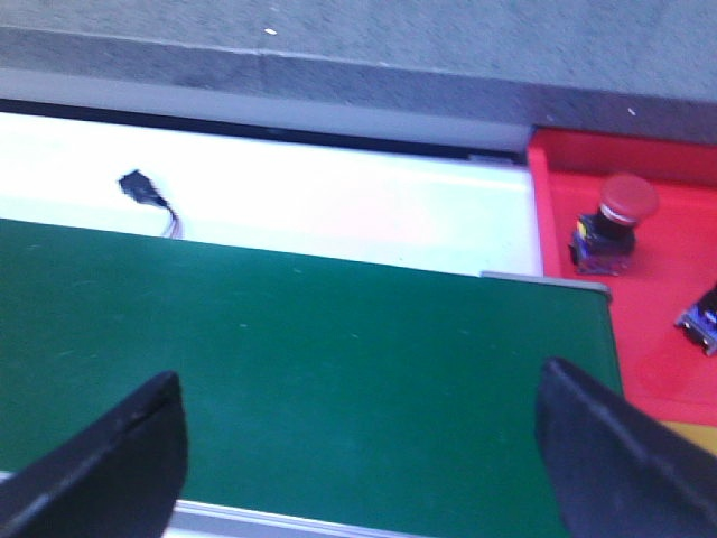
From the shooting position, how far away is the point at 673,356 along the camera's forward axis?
1.232 feet

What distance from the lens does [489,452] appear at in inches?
10.69

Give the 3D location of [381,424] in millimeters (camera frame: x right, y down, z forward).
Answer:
(10, 84, 279)

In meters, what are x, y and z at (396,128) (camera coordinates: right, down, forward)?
(0.030, -0.112, 0.476)

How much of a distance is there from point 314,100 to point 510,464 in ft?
1.015

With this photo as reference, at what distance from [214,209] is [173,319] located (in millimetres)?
158

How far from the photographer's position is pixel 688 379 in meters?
0.365

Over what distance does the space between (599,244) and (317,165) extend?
23.8 cm

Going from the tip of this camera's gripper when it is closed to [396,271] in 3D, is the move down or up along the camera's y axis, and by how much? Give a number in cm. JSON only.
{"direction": "up", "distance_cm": 2.3}

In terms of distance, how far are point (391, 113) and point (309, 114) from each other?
7.1cm

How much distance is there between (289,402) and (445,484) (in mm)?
86

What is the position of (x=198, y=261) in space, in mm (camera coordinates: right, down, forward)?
(-99, 3, 333)

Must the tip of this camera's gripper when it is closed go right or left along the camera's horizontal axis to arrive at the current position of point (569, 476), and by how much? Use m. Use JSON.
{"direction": "right", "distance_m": 0.037}

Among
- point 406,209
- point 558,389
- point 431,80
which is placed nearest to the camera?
point 558,389

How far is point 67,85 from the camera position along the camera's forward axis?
483 mm

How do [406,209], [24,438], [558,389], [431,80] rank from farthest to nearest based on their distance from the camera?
[406,209] > [431,80] > [24,438] > [558,389]

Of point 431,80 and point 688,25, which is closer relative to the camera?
point 431,80

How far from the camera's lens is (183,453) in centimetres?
11.1

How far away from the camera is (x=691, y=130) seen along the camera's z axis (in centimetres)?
42.1

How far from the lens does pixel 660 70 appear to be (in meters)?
0.421

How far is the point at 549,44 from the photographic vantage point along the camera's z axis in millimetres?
437

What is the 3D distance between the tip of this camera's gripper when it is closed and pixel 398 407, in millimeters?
174

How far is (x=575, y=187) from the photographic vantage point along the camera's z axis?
1.537ft

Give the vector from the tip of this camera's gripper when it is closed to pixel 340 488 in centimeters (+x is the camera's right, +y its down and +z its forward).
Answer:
(-1.1, 7.7, 14.3)

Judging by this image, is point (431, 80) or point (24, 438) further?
point (431, 80)

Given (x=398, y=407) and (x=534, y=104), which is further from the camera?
(x=534, y=104)

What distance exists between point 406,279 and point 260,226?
15.9 cm
